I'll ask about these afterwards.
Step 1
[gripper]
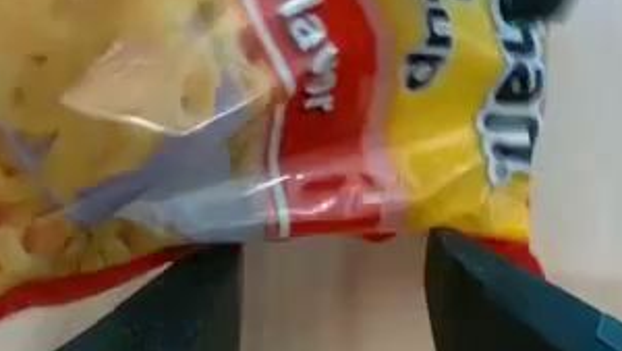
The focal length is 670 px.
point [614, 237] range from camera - 15 cm
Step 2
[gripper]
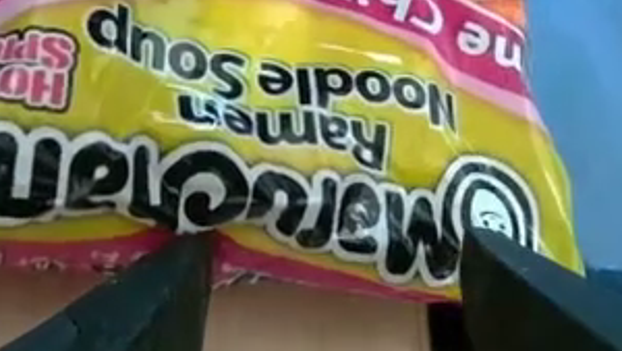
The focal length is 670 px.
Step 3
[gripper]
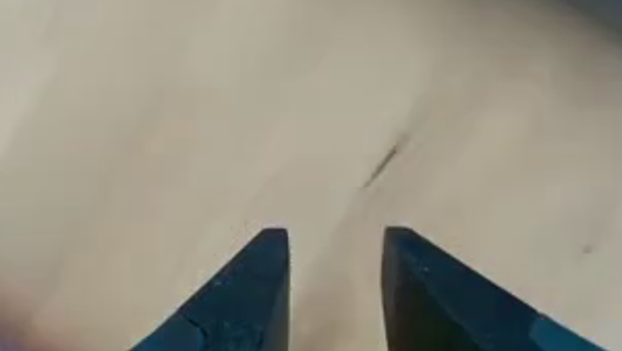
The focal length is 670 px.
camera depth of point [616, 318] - 30 cm
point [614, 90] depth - 30 cm
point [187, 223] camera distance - 30 cm
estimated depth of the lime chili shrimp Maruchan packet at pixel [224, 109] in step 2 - 11 cm
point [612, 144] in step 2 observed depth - 148 cm
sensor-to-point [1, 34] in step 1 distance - 8 cm
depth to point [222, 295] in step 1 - 8 cm
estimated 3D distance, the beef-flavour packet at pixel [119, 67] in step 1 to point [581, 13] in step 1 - 14 cm
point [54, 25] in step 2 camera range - 10 cm
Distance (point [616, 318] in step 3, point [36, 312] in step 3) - 26 cm
